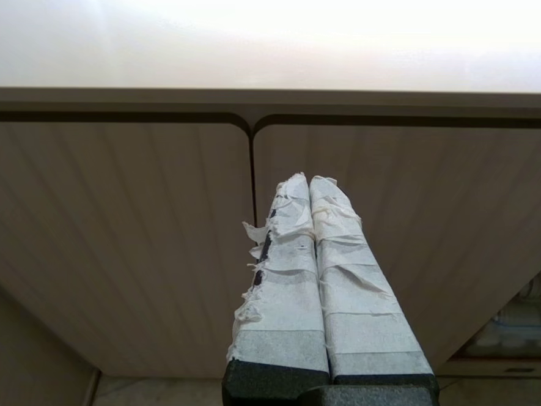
The closed cabinet doors @ (98, 235) lies at roughly 49.0 centimetres from the camera.
The distance from the camera to point (165, 355) exceeds that to point (24, 25) by 44.7 centimetres.
From the lens, point (515, 219) is about 44.7 centimetres away.
Checking point (438, 182) against point (25, 227), the one with less depth is point (438, 182).
The camera is separated from point (93, 315) by 68.5 centimetres.
The vector from the closed cabinet doors @ (98, 235) to point (515, 219) has a length of 49.7 centimetres.
Point (471, 109) lies at roughly 34.4 centimetres from the camera.
The real-world distance between point (165, 355) and point (24, 25) is approximately 67.4 centimetres.
